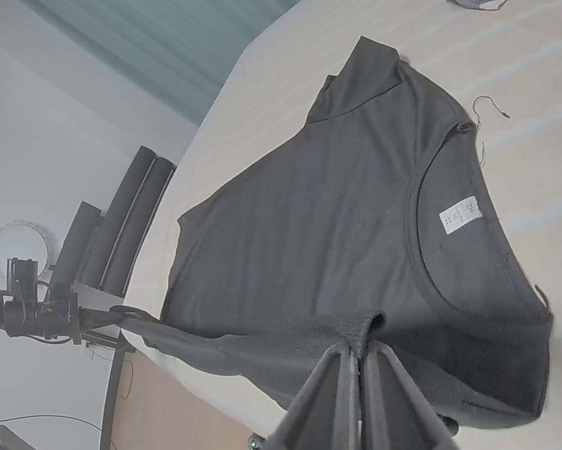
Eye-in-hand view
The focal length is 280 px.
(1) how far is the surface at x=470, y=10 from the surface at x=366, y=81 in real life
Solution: 18.0 cm
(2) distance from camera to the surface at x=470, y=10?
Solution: 25.1 cm
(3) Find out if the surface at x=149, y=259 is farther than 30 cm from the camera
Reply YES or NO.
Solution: YES
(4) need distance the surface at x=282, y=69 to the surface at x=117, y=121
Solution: 208.8 cm
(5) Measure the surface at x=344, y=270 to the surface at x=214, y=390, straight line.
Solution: 25.5 cm
